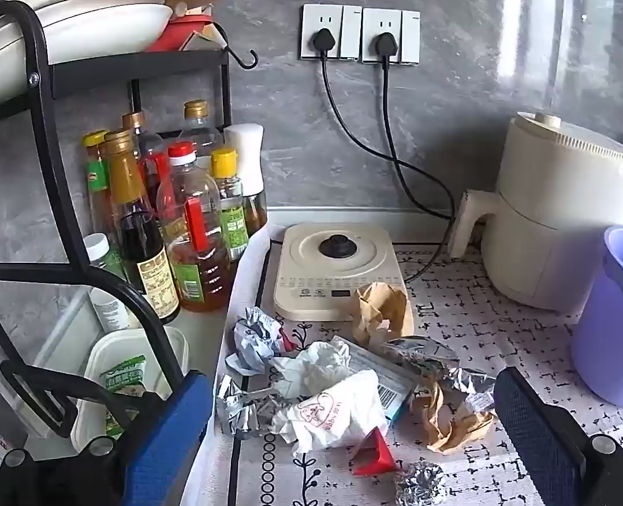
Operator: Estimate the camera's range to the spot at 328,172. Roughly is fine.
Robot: That's 0.58 m.
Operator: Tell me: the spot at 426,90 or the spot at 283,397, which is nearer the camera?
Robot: Going with the spot at 283,397.
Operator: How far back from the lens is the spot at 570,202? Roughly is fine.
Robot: The spot at 570,202 sits about 0.35 m away.
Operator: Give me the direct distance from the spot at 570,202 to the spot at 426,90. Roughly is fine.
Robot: Close to 0.28 m.
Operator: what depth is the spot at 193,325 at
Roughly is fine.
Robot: 0.44 m or so.
